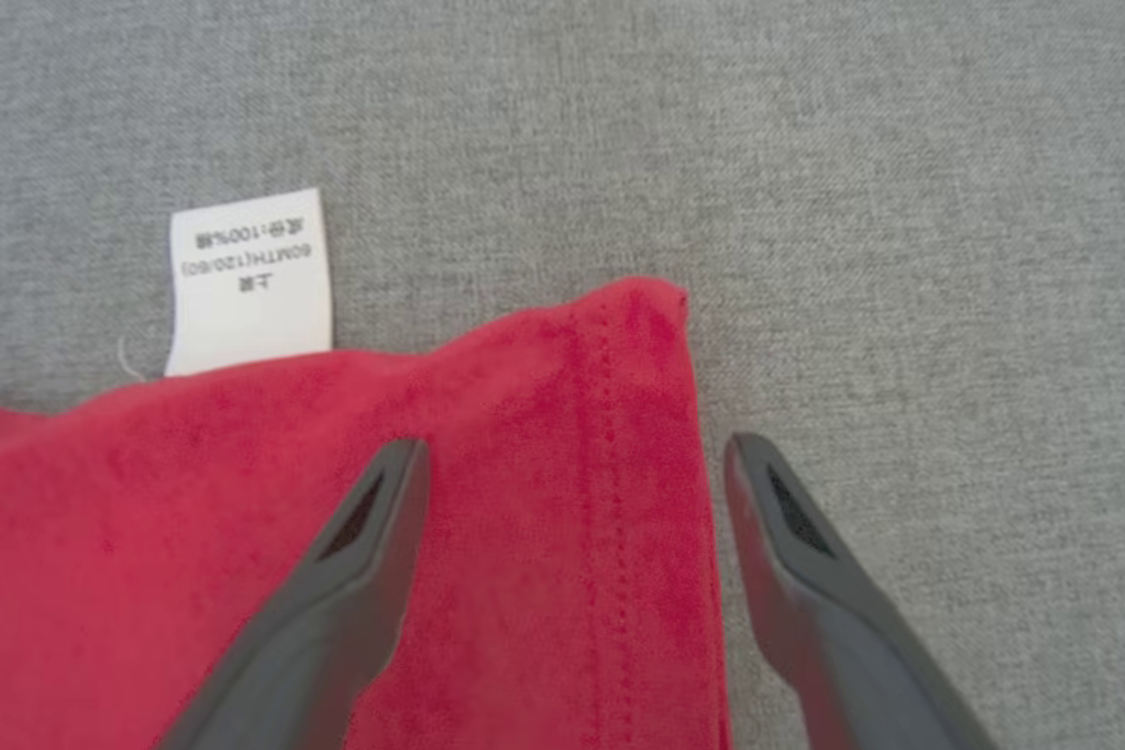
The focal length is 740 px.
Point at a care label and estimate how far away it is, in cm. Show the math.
Position in the image: (246, 247)
Opposite edges: (175, 294), (326, 268)
Size in the image = √((326 − 175)² + (294 − 268)²) = 153 px
Real size ≈ 2.6 cm
Depth = focal length × real size ÷ size in the image = 740 × 2.6 ÷ 153 = 12.6 cm
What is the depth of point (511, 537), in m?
0.117
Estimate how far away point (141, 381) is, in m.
0.120
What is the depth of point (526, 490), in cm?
11.8
